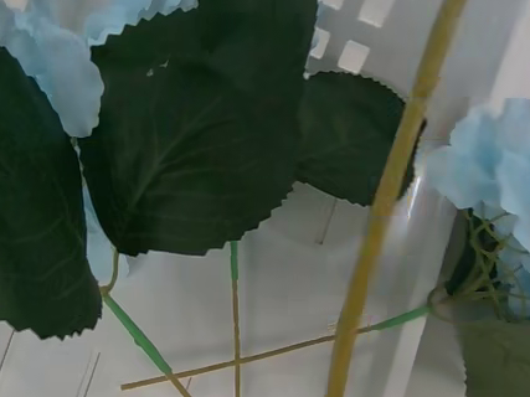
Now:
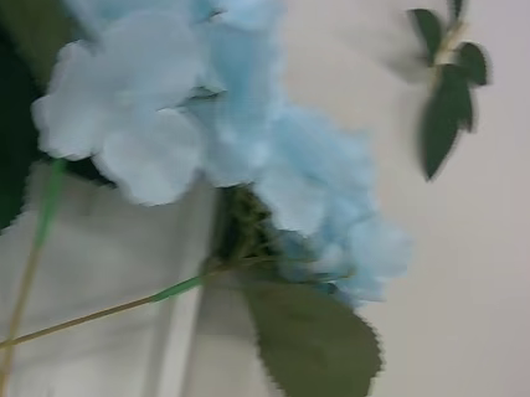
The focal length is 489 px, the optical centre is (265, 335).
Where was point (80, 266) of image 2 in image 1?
[314, 289]
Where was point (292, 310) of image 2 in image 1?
[520, 353]
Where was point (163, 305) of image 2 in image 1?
[385, 334]
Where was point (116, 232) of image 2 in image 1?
[349, 262]
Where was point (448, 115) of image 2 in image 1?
out of view
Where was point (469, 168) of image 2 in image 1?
out of view
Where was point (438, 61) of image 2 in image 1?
out of view
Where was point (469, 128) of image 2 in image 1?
out of view
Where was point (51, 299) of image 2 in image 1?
[287, 317]
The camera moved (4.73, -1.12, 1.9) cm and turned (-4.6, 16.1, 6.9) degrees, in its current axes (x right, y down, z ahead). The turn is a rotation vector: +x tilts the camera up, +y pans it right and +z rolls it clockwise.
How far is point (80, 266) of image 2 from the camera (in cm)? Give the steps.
In image 1: (314, 289)
Lens distortion: small
Corrected for the turn = (314, 289) rotated by (4.6, -16.1, -6.9) degrees = (167, 251)
Shift in x = 167 - 80 = 87 px
Pixels from centre = 167 - 265 = -98 px
Depth = (focal length · move right - pixels from centre · move ahead) / shift = (489 · 4.73 - (-98) · 1.9) / 87 = (2312.97 - (-186.2)) / 87 = 2499.17 / 87 = 28.7 cm
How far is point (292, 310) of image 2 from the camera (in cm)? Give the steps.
In image 1: (520, 353)
Lens distortion: small
Corrected for the turn = (520, 353) rotated by (4.6, -16.1, -6.9) degrees = (363, 294)
Shift in x = 363 - 292 = 71 px
Pixels from centre = 363 - 265 = 98 px
Depth = (focal length · move right - pixels from centre · move ahead) / shift = (489 · 4.73 - 98 · 1.9) / 71 = (2312.97 - 186.2) / 71 = 2126.77 / 71 = 30.0 cm
